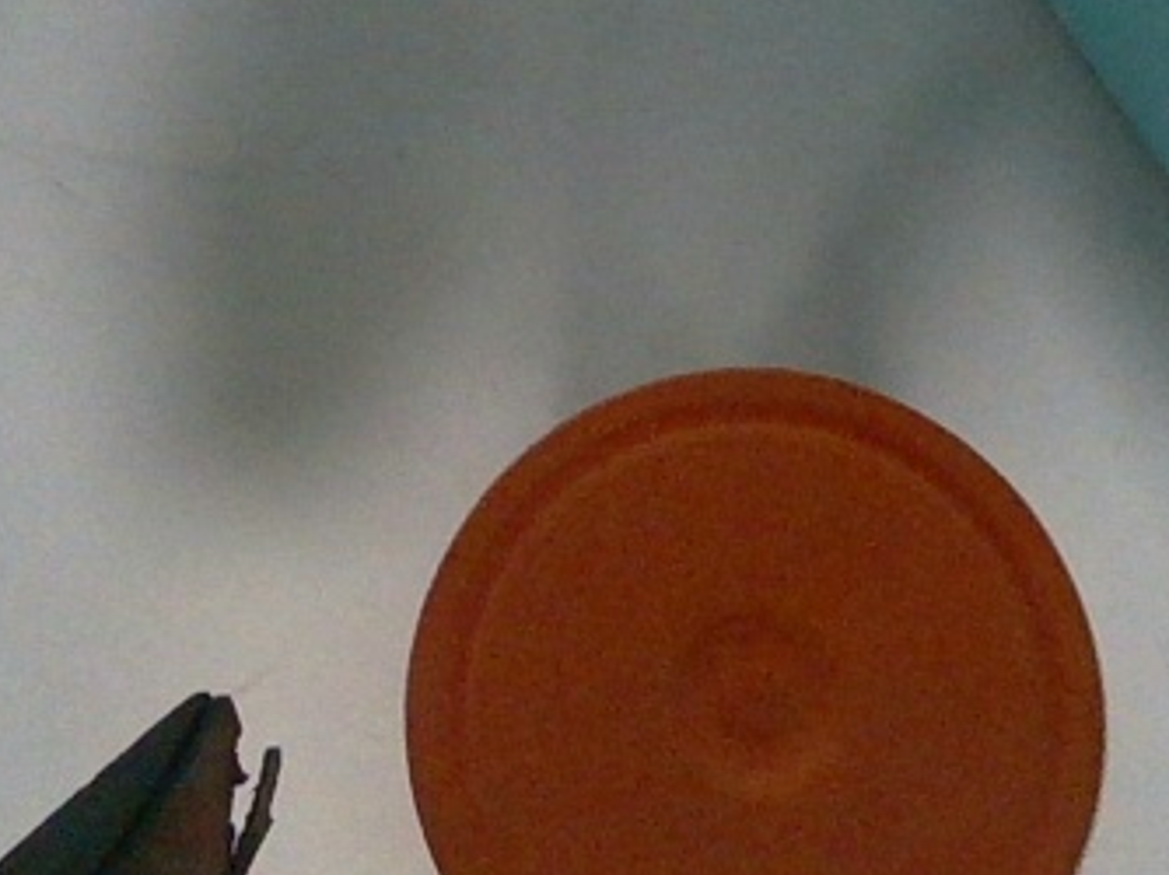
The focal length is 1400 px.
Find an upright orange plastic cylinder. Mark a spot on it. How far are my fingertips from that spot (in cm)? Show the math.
Where the fingertips would meet: pixel (745, 708), depth ≈ 10.0 cm
Upright orange plastic cylinder: pixel (757, 722), depth ≈ 9.3 cm
Ahead = object depth − fingertip depth = 9.3 − 10.0 = -0.7 cm
Right of the fingertips ≈ 0.0 cm
Down from the fingertips ≈ -0.1 cm
Distance = √(ahead² + right² + down²) = √((-0.7)² + 0.0² + (-0.1)²) = 0.7 cm
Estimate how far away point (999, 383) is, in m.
0.179
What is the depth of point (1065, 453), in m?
0.177
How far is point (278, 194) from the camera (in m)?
0.185
